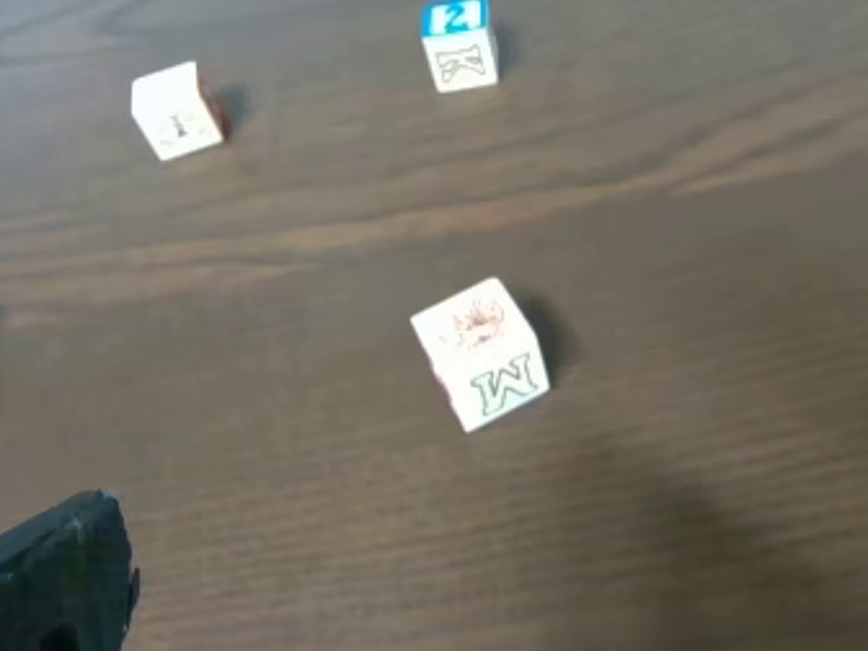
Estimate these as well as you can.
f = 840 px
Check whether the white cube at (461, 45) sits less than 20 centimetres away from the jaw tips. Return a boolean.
false

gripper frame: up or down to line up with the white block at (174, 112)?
down

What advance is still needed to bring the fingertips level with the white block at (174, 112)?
roughly 29.5 centimetres

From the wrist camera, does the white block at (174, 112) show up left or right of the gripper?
left

